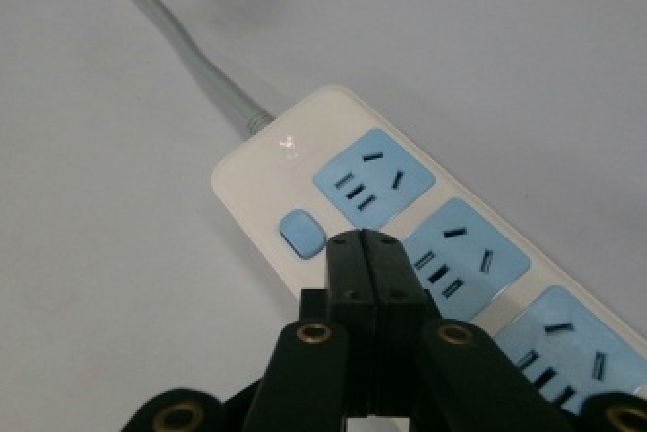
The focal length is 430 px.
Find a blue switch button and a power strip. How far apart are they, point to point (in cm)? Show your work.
Blue switch button: at (300, 229), depth ≈ 15.3 cm
Power strip: at (329, 176), depth ≈ 16.0 cm
Offset in the image plane ≈ 2.3 cm
Depth offset = 16.0 − 15.3 = 0.7 cm
Total distance = √(offset in the image plane² + depth offset²) = √(2.3² + 0.7²) = 2.4 cm
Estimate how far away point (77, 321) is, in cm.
18.7
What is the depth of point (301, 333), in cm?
7.0
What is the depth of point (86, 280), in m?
0.195
